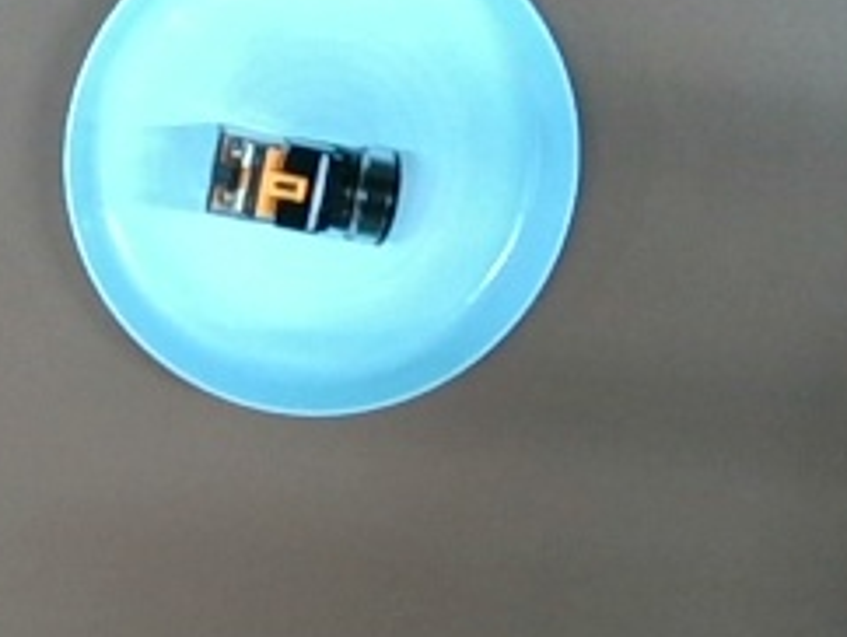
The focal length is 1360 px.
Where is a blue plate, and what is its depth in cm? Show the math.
Position in the image: (341, 22)
Opposite edges: (64, 159), (579, 159)
Span in pixels = 579 - 64 = 515 px
Real span ≈ 18.7 cm
Distance = focal length · real span / span in pixels = 1360 · 18.7 / 515 = 49.4 cm
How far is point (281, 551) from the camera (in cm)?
54.9
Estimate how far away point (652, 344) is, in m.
0.530
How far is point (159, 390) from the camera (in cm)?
53.0
